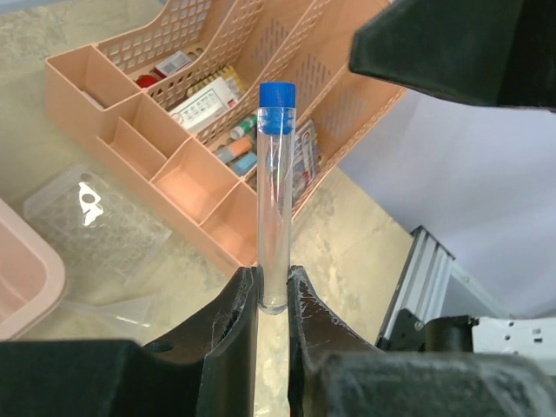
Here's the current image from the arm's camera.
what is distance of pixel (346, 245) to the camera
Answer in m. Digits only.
0.626

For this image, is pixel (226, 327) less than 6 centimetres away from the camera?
no

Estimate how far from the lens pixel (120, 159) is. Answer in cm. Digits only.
45.5

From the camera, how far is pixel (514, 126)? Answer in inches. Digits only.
21.4

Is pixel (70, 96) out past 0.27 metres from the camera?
yes

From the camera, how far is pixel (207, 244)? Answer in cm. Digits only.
47.3

